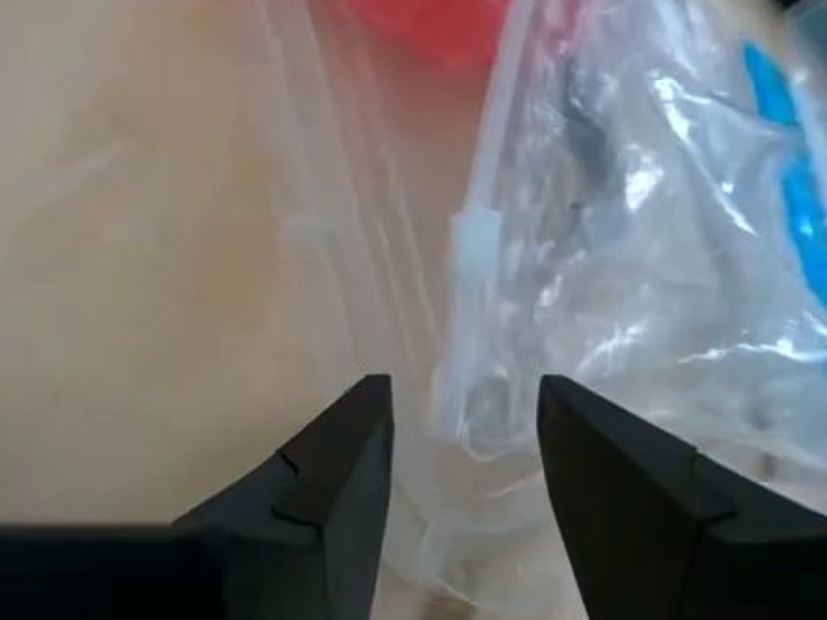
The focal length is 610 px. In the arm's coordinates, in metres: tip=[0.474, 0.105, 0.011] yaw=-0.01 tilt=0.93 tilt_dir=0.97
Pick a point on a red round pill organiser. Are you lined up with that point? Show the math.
Red round pill organiser: at (440, 12)
Spot straight below the gripper: (390, 429)
Error right in the picture ≈ 0.008 m
Error up in the picture ≈ 0.114 m
Picture right, in the arm's axes = (cos(yaw), sin(yaw)) = (cos(-0.01), sin(-0.01)) = (1.000, -0.010)
Picture up, in the arm's axes = (-sin(yaw), cos(yaw)) = (0.010, 1.000)
Move = error right × picture right + error up × picture up = 0.008 × (1.000, -0.010) + 0.114 × (0.010, 1.000) = (0.009, 0.114) m
Goal = tip + move = (0.474, 0.105) + (0.009, 0.114) = (0.483, 0.219) m
Distance to move = √(0.009² + 0.114²) = 0.114 m
Lined up (within 0.02 m)? 0.114 ≥ 0.02, so no
